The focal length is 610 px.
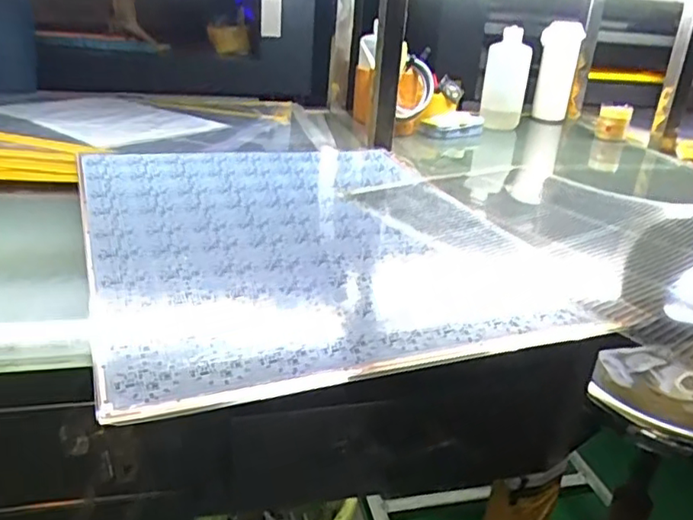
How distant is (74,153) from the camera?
70.8 cm

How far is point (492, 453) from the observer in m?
0.488

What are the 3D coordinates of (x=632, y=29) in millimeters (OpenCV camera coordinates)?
(852, -687, 1812)

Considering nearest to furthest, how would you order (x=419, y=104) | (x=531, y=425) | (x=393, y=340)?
(x=393, y=340)
(x=531, y=425)
(x=419, y=104)

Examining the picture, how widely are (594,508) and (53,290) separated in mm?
954

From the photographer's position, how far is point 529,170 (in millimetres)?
1167

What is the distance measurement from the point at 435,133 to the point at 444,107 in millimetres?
87

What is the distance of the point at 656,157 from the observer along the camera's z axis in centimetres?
103.3

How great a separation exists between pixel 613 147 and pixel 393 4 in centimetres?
53.3

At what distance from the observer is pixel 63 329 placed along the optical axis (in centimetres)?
46.4

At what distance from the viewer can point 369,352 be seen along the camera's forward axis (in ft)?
1.282

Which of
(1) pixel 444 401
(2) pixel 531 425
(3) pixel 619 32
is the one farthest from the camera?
(3) pixel 619 32

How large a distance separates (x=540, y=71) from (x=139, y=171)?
834 mm

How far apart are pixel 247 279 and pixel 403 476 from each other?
0.196 m

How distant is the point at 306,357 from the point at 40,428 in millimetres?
183

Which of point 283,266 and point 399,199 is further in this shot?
point 399,199

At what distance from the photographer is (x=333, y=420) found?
1.397ft

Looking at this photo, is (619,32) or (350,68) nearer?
(350,68)

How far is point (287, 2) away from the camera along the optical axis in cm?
171.5

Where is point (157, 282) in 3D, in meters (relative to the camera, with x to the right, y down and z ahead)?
(-0.148, 0.018, 0.474)

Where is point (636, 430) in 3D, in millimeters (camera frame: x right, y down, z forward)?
(352, 207, 741)

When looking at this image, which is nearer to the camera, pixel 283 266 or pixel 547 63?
pixel 283 266

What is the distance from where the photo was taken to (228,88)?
2014 millimetres
